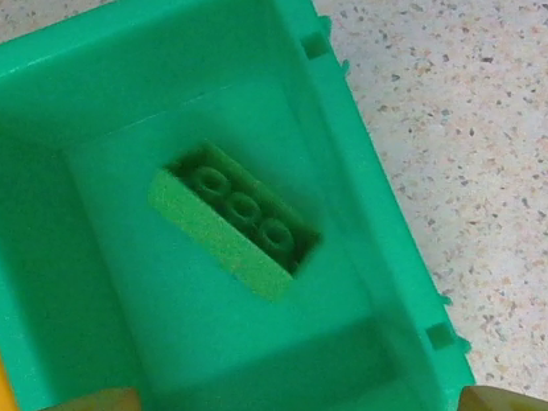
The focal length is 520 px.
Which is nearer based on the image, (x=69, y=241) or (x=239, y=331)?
(x=69, y=241)

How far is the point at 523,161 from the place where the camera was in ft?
0.720

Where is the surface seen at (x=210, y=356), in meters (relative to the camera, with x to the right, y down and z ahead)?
(-0.027, 0.064, 0.217)

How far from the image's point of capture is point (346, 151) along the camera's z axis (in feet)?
0.479

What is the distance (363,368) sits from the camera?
21.3 centimetres

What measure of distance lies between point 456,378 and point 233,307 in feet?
0.342

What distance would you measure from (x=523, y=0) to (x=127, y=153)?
0.608 ft

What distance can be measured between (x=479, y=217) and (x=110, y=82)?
15.7cm

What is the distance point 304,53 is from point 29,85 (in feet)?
0.279

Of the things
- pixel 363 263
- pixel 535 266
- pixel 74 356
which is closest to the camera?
pixel 74 356

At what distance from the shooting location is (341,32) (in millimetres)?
228

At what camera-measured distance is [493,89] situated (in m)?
0.223

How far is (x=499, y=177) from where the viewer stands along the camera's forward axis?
22.0 centimetres

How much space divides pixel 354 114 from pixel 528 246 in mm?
120

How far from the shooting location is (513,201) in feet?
0.717

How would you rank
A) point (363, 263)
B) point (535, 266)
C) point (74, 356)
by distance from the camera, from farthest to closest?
point (535, 266) > point (363, 263) > point (74, 356)

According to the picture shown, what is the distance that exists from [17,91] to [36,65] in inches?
0.55

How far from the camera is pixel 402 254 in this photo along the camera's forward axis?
14.3cm

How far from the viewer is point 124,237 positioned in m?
0.222

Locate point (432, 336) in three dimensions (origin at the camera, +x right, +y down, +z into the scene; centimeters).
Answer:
(4.4, 3.6, 14.1)

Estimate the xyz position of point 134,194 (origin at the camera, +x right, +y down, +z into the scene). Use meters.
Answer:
(-0.060, -0.004, 0.224)

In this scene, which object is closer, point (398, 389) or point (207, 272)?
point (398, 389)

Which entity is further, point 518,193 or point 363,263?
point 518,193
